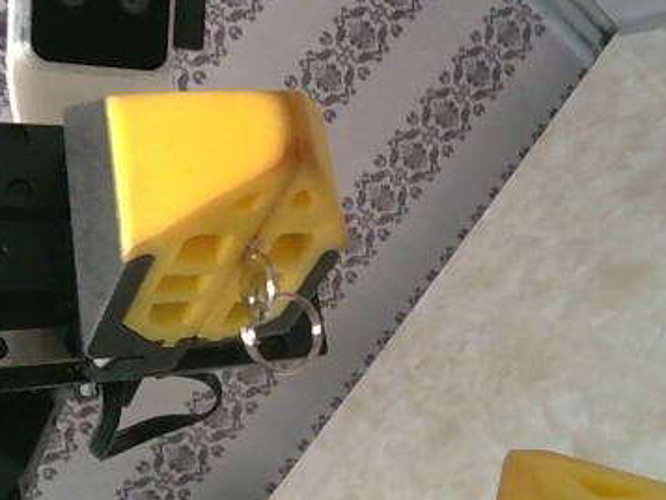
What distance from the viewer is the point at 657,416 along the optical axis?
479 mm

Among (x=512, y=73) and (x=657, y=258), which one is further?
(x=512, y=73)

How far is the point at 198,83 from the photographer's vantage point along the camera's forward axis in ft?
2.420

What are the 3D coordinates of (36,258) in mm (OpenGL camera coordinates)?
(-76, -2, -180)

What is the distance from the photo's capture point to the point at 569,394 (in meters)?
0.542

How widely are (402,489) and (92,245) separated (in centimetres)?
50.6

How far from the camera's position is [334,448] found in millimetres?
713

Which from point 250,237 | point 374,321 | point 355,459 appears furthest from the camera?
point 374,321

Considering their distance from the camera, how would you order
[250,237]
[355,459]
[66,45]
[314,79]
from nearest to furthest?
[250,237], [66,45], [355,459], [314,79]

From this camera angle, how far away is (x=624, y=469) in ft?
1.553

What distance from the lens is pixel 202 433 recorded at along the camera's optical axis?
789mm

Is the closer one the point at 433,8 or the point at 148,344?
the point at 148,344

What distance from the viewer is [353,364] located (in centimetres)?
83.9

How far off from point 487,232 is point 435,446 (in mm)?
239

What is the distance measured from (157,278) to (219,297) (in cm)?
1.7

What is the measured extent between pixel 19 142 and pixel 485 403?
486mm

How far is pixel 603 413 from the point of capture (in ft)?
1.677

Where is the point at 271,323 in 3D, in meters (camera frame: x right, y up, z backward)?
(-0.015, -0.018, -0.179)

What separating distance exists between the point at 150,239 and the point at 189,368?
0.065 meters

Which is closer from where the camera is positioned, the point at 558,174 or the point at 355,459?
the point at 355,459

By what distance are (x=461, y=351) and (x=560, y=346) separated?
0.339 feet

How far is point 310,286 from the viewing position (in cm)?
16.9

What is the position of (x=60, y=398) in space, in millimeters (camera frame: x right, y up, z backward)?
(-110, -60, -287)
